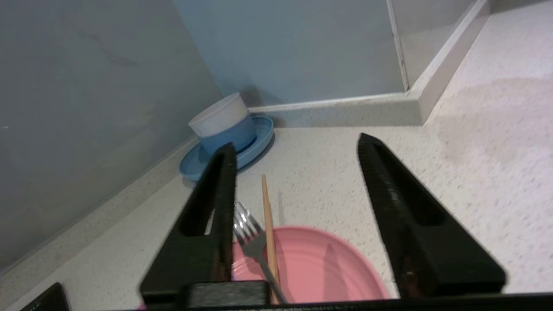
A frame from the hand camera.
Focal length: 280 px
**is there a shallow pink plate here**
yes

**Where in the image do you see a grey metal fork, and how far from the camera (in mm)? (Use 'NOT_FOUND' if it's out of view.)**
(249, 235), 289 millimeters

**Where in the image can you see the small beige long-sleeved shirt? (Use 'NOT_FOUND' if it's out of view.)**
NOT_FOUND

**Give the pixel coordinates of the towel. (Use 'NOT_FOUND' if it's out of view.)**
NOT_FOUND

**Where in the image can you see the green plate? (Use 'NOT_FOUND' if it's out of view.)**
NOT_FOUND

